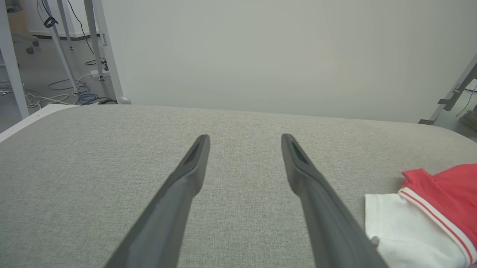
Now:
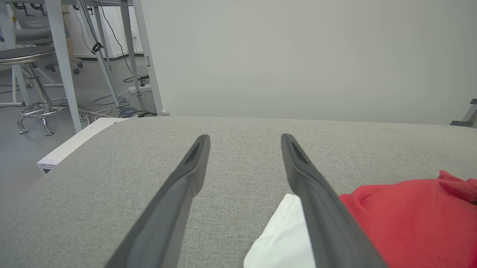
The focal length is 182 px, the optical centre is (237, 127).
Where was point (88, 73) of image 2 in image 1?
[44, 53]
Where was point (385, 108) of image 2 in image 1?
[359, 104]
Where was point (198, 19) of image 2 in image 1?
out of view
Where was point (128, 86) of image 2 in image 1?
[90, 70]
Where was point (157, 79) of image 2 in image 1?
[116, 63]
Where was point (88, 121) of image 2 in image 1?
[40, 108]
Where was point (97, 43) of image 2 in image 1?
[49, 17]
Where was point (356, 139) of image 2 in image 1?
[331, 137]
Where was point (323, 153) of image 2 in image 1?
hidden
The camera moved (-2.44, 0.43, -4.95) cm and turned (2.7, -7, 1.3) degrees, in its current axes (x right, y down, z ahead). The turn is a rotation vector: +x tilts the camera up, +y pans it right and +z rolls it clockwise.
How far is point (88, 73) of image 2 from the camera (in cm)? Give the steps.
Same point in image 1: (44, 53)
Lens distortion: too large to triangulate
Depth by eye ≈ 213.3 cm
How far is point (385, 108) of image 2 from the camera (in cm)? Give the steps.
Same point in image 1: (359, 104)
Lens distortion: small
Without the rotation = (359, 104) rotated by (-2.7, 7, -1.3) degrees = (393, 108)
Shift in x = 393 - 385 = 8 px, too small to triangulate
Depth by eye ≈ 63.9 cm
